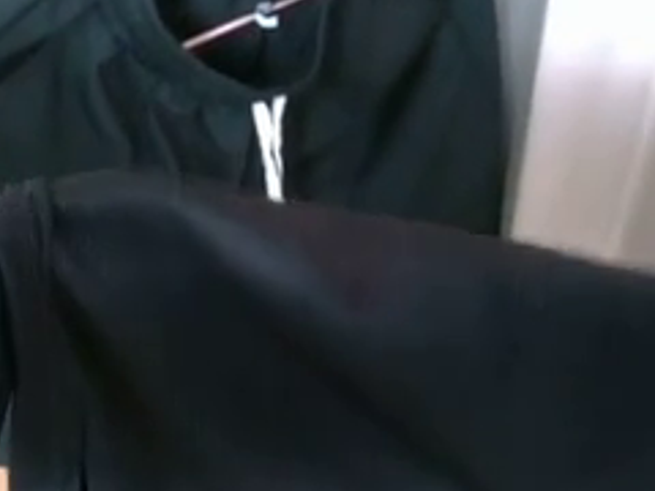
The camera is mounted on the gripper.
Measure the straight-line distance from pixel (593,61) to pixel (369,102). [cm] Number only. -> 18
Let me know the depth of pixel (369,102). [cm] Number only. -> 70
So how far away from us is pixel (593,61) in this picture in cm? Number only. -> 70
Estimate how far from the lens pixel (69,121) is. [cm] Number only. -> 55
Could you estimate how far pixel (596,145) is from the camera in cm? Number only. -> 77
